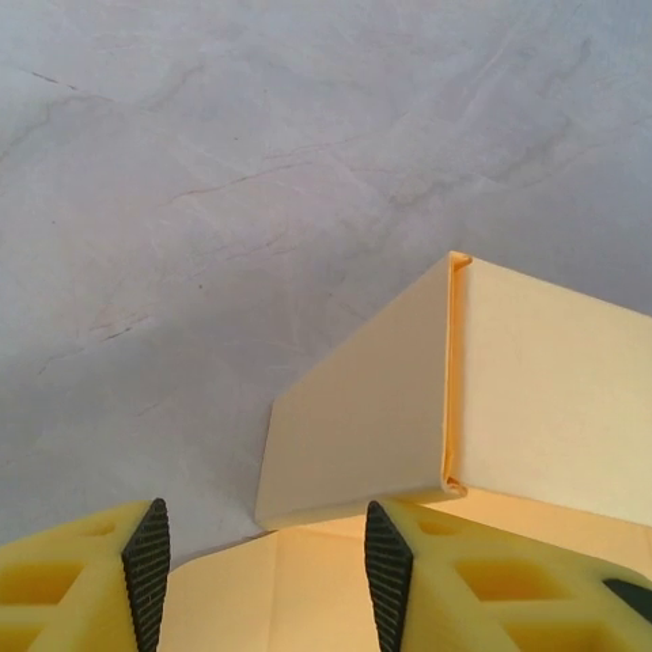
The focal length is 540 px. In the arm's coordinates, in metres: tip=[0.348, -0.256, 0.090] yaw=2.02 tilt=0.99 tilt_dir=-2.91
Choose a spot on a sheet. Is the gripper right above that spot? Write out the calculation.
Sheet: pixel (270, 598)
Where the gripper would land: (192, 563)
Gap right in the image ≈ 0.023 m
Gap up in the image ≈ -0.009 m
Image right, in the arm's axes = (cos(yaw), sin(yaw)) = (cos(2.02), sin(2.02)) = (-0.434, 0.901)
Image up, in the arm's axes = (-sin(yaw), cos(yaw)) = (-0.901, -0.434)
Move = gap right × image right + gap up × image up = 0.023 × (-0.434, 0.901) + (-0.009) × (-0.901, -0.434) = (-0.002, 0.025) m
Target = tip + move = (0.348, -0.256) + (-0.002, 0.025) = (0.346, -0.231) m
Length of the move = √((-0.002)² + 0.025²) = 0.025 m
Lined up (within 0.02 m)? 0.025 ≥ 0.02, so no
